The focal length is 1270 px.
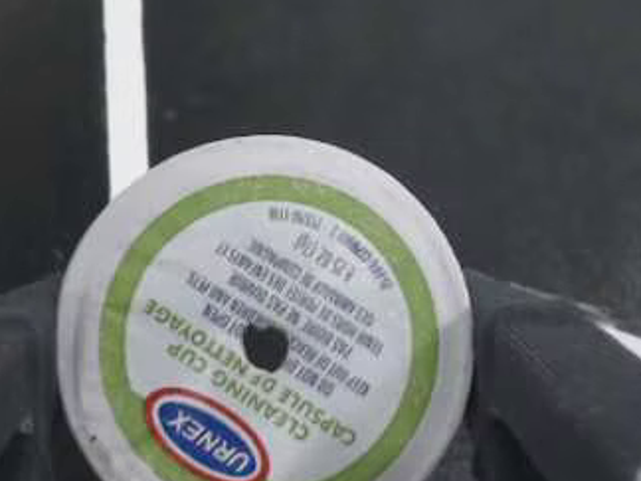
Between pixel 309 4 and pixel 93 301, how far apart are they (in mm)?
185

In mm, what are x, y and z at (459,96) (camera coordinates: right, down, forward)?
(31, -32, 283)

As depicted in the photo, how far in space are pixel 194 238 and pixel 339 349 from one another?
1.7cm

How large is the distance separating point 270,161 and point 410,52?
0.580 feet

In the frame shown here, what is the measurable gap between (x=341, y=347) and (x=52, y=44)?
19.1cm

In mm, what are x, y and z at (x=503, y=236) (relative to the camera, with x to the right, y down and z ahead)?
(39, -1, 272)

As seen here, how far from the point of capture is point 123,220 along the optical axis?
0.382ft

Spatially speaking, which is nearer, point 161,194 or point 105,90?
point 161,194

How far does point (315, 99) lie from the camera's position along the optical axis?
0.28 meters

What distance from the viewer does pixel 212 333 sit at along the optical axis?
0.12 meters

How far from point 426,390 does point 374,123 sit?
17.1cm

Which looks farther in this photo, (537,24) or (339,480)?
(537,24)

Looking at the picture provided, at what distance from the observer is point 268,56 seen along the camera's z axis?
286 mm

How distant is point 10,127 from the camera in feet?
0.92

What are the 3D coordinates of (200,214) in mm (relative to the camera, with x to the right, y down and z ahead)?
(-11, -2, 115)

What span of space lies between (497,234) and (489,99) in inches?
1.25

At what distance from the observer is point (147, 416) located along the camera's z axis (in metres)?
0.12

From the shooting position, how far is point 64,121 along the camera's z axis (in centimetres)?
28.0

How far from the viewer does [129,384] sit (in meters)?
0.12

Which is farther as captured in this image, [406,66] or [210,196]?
[406,66]

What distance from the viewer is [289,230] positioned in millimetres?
115
